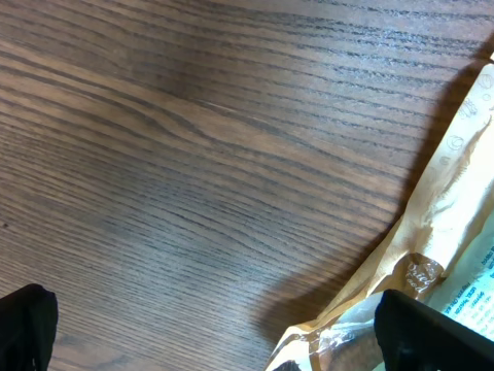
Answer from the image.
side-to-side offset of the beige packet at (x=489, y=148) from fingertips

right: 4.2 in

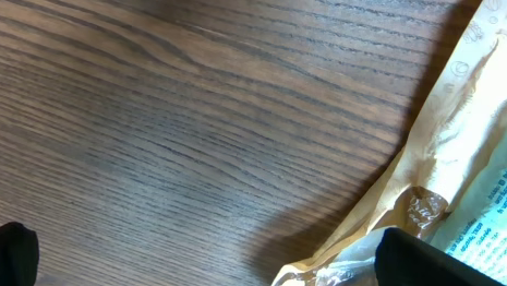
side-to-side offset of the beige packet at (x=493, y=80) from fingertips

right: 3.9 in

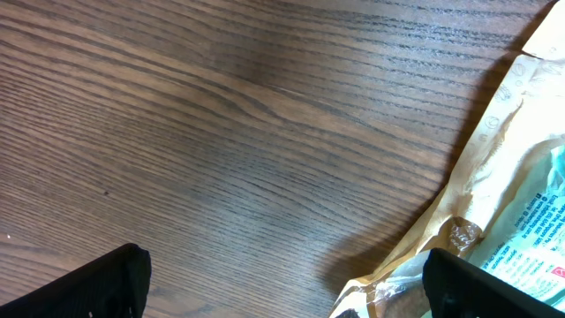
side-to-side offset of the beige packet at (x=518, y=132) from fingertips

right: 4.2 in

